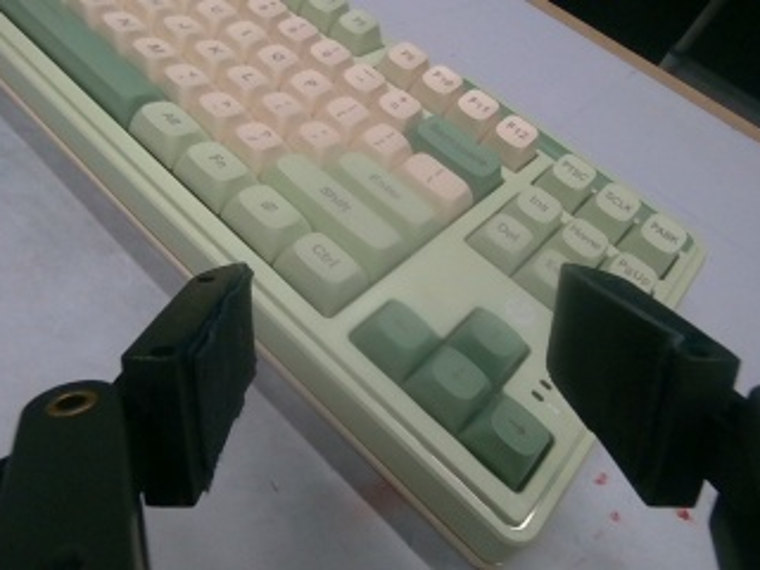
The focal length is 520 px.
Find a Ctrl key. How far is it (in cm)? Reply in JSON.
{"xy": [319, 269], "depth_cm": 14.2}
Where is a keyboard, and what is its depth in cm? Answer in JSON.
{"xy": [309, 155], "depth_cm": 17.4}
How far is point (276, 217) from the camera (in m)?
0.150
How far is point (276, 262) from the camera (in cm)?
14.8
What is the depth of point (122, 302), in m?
0.151
